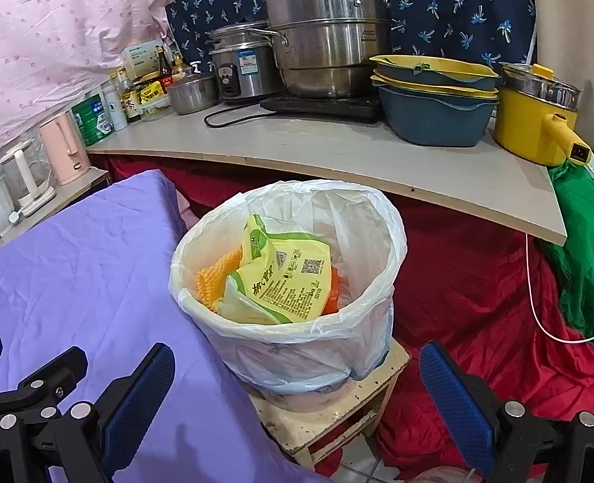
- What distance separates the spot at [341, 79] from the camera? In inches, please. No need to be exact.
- 22 inches
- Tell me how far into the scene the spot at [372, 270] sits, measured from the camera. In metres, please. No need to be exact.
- 0.38 metres
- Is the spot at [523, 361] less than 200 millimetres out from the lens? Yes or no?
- no
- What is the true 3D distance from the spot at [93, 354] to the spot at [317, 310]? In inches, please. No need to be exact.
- 10 inches
